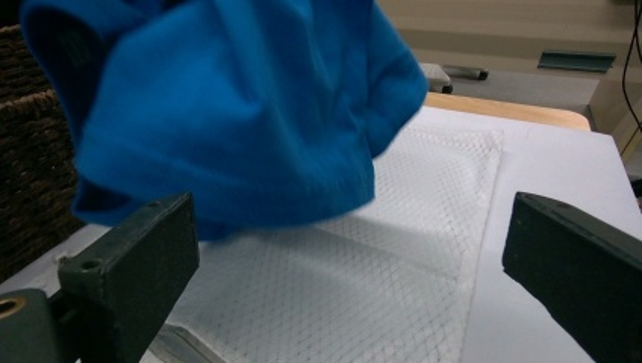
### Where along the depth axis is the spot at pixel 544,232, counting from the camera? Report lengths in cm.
8.0

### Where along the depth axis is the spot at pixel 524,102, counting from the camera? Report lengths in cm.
173.0

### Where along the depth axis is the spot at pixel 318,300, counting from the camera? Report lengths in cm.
22.0

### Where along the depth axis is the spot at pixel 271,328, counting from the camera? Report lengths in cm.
20.6

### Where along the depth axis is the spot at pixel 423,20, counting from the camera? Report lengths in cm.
131.5

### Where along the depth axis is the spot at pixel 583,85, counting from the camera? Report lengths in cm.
184.1

